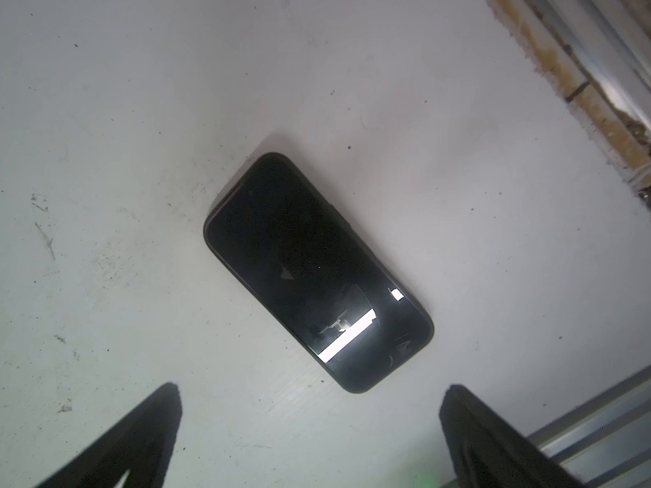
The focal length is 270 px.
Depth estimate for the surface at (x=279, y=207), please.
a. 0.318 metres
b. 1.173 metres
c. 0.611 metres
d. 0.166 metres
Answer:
d. 0.166 metres
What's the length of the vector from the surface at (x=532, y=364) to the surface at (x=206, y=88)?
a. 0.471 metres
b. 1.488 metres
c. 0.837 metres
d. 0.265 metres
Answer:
d. 0.265 metres
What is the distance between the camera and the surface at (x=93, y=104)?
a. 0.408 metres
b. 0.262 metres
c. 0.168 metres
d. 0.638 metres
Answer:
c. 0.168 metres
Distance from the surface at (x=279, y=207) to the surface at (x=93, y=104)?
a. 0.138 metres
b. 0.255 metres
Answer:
a. 0.138 metres
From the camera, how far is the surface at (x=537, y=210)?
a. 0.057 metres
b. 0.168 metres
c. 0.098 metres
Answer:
b. 0.168 metres
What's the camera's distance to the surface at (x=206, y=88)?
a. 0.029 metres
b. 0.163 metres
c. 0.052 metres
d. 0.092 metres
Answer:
b. 0.163 metres
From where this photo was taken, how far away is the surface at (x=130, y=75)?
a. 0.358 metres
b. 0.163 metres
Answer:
b. 0.163 metres
